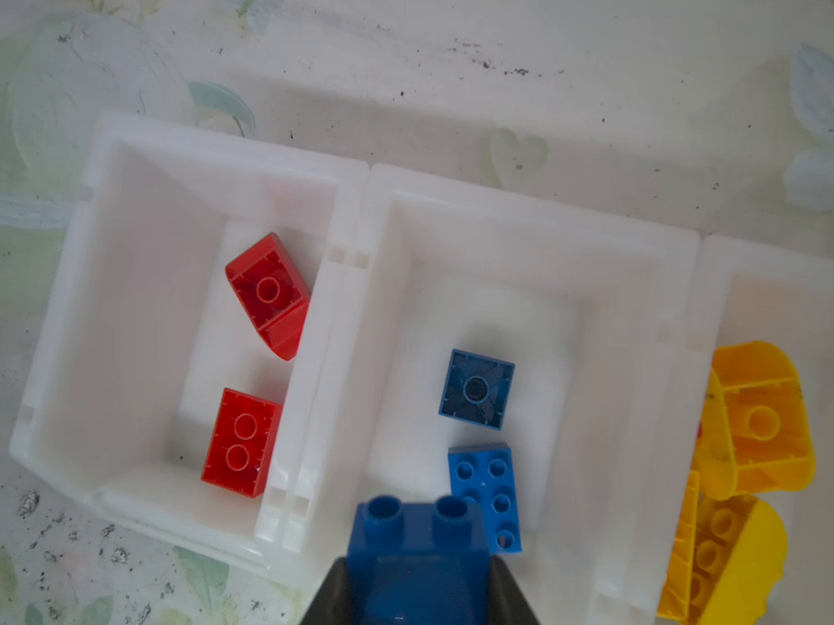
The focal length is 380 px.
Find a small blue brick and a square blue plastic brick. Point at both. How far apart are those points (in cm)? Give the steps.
Small blue brick: pixel (420, 551), depth: about 8.3 cm
Square blue plastic brick: pixel (480, 376), depth: about 19.0 cm
Difference across the image: about 4.2 cm
Depth difference = 19.0 - 8.3 = 10.7 cm
Total distance = sqrt(difference across the image^2 + depth difference^2) = sqrt(4.2^2 + 10.7^2) = 11.5 cm
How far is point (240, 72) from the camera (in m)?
0.241
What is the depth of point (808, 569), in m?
0.177
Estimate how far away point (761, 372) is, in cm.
16.4
